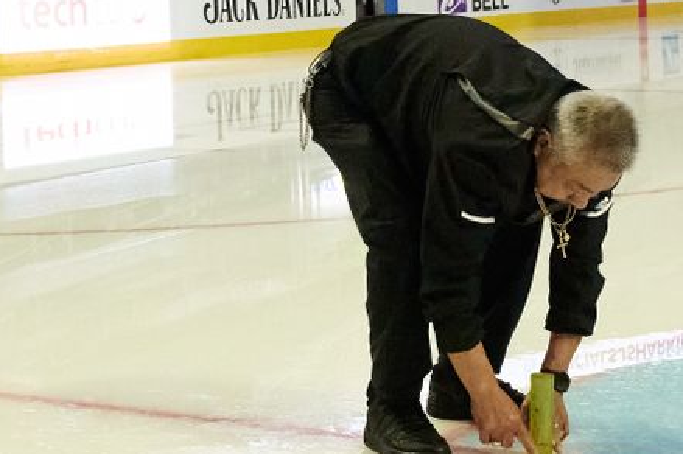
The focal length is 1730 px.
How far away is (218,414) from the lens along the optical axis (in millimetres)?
3852

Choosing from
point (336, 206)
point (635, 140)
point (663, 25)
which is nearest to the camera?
point (635, 140)

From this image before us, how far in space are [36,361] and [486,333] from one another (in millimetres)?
1390

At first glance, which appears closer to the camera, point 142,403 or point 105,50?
point 142,403

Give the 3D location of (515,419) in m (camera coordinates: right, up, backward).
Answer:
(0.33, -0.36, -3.25)

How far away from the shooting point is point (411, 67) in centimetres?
321

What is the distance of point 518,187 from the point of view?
9.86 ft

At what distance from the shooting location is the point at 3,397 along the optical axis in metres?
4.06

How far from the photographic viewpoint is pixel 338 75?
335 centimetres

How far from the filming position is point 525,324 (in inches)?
189

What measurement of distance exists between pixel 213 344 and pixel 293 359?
0.31 metres

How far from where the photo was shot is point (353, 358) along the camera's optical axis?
4388 mm

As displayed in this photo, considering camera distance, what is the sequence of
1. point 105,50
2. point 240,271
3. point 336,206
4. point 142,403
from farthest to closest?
point 105,50 → point 336,206 → point 240,271 → point 142,403

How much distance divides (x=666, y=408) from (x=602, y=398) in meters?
0.16

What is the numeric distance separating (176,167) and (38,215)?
1.66 metres

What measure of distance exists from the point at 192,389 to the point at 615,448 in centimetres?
109

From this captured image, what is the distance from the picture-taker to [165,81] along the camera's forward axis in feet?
47.9

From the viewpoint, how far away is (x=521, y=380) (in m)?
4.13

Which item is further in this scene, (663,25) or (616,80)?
(663,25)

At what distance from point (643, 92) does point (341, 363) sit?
27.9 ft

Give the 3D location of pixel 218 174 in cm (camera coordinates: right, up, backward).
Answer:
(-59, 25, -836)

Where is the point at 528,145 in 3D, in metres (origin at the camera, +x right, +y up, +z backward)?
(0.32, 0.14, -2.97)

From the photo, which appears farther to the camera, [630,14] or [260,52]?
[630,14]
